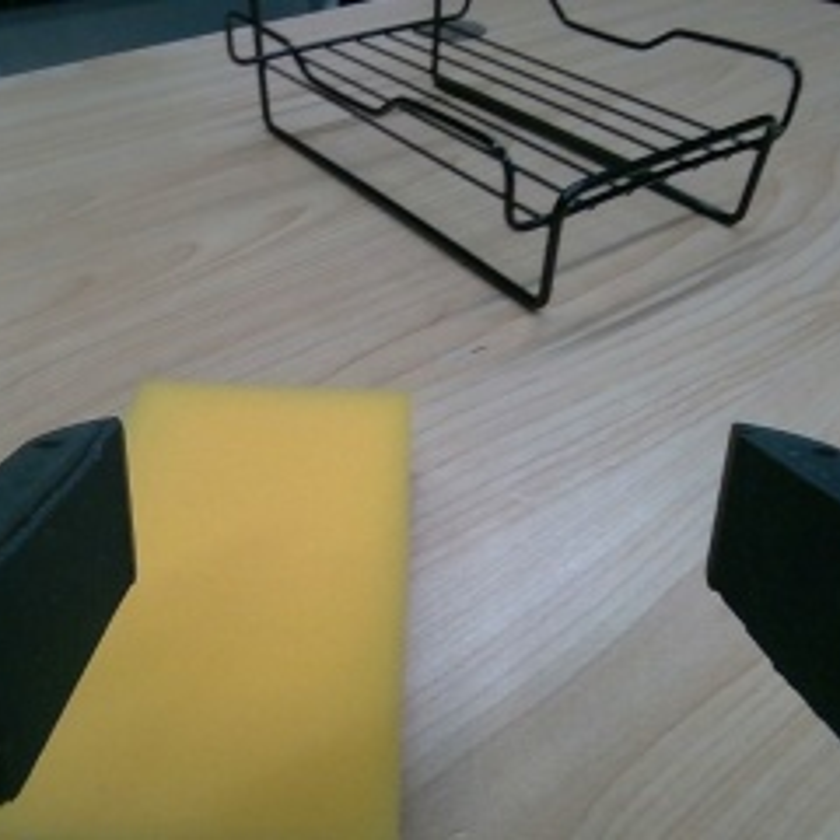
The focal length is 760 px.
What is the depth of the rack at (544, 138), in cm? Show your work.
True size ≈ 25.1 cm
Opposite edges: (262, 93), (751, 200)
Size in pixels = √((751 − 262)² + (200 − 93)²) = 501 px
Distance = focal length × true size ÷ size in pixels = 760 × 25.1 ÷ 501 = 38.1 cm
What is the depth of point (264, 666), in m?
0.133
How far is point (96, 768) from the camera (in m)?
0.120
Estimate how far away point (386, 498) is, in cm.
16.2
